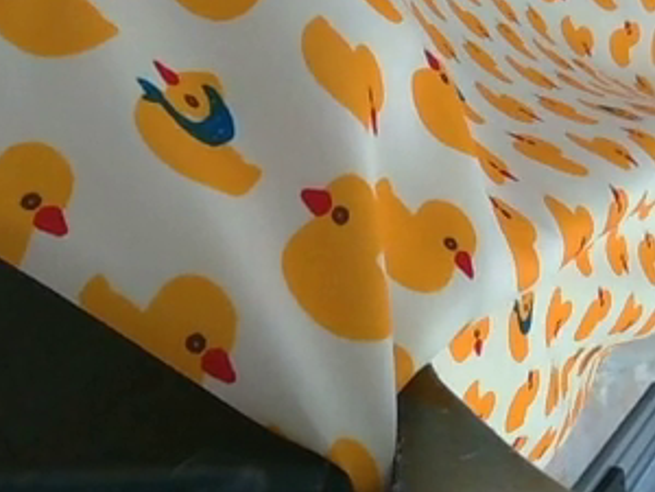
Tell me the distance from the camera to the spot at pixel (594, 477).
Roughly 82.5cm
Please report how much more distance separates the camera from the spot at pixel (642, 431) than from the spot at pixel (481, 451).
Roughly 83.2cm
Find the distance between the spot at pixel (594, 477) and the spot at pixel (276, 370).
Roughly 79.6cm
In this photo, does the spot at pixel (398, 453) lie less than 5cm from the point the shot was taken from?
No
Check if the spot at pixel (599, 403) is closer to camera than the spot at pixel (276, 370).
No
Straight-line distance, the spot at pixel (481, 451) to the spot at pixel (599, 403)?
Roughly 78.9cm
